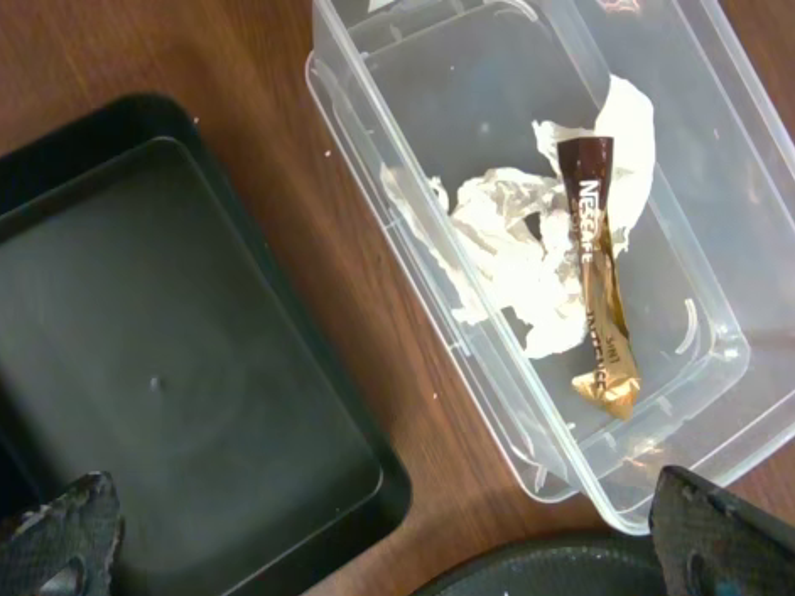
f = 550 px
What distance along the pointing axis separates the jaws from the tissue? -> 25.5 cm
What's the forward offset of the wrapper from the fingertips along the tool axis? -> 23.2 cm
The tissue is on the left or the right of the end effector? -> Right
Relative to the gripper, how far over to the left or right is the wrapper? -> 12.2 cm right
